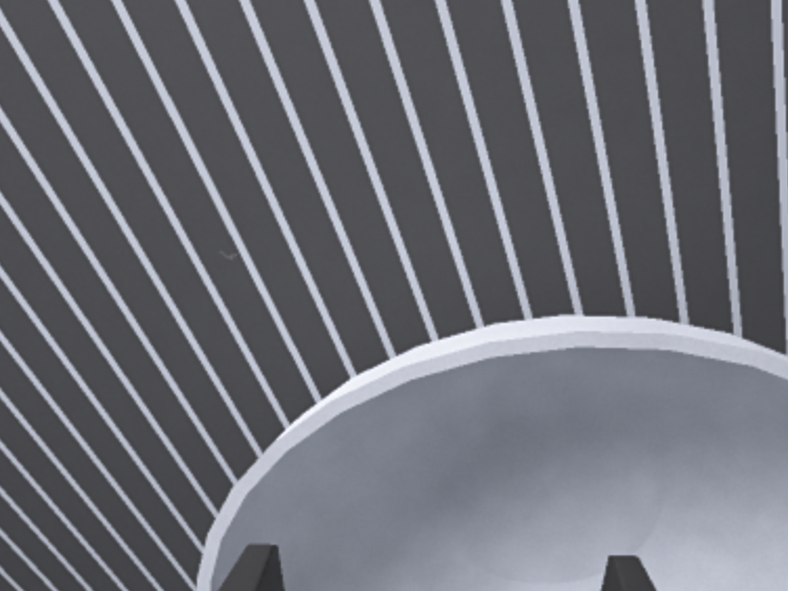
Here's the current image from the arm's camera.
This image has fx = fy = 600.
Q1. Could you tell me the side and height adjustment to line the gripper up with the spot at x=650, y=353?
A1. Right 4.9 centimetres / up 3.1 centimetres.

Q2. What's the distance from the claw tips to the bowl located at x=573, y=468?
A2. 7.1 centimetres.

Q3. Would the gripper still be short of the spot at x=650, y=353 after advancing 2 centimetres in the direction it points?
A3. Yes.

